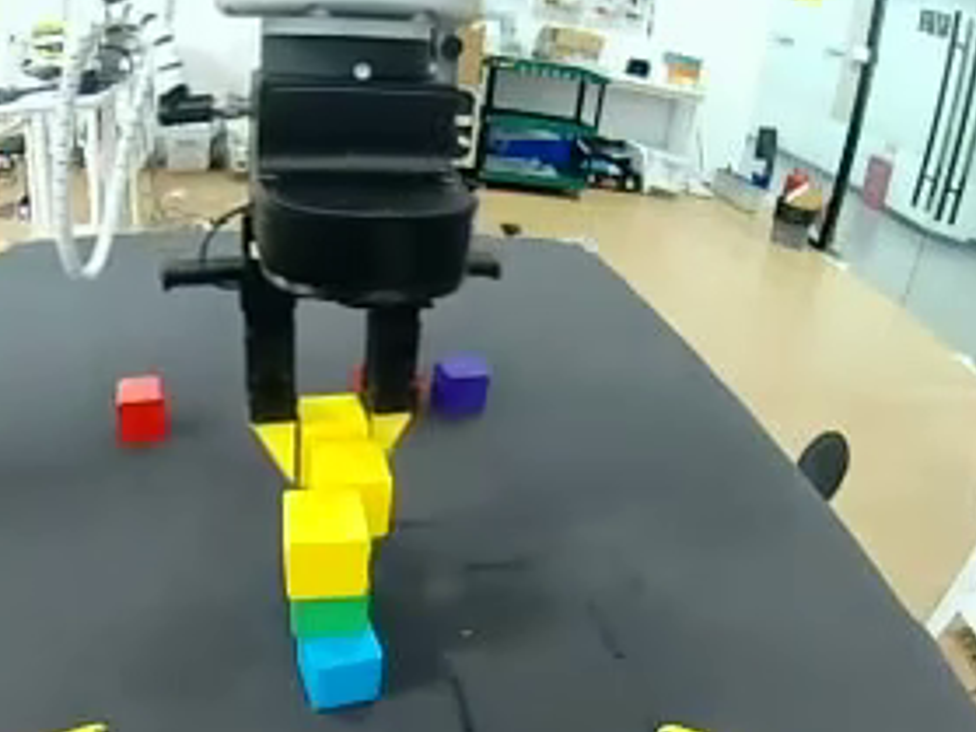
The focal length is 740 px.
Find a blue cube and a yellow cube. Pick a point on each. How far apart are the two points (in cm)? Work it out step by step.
Blue cube: pixel (337, 663), depth ≈ 29.2 cm
Yellow cube: pixel (323, 523), depth ≈ 27.0 cm
Difference in the image plane ≈ 5.8 cm
Depth difference = 29.2 - 27.0 = 2.2 cm
Straight-line distance = √(difference in the image plane² + depth difference²) = √(5.8² + 2.2²) = 6.2 cm
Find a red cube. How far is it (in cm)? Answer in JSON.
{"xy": [145, 415], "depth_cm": 44.1}
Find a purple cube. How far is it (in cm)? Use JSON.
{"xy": [463, 380], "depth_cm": 49.5}
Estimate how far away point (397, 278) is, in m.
0.218
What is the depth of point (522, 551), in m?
0.402
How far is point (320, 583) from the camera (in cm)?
27.7
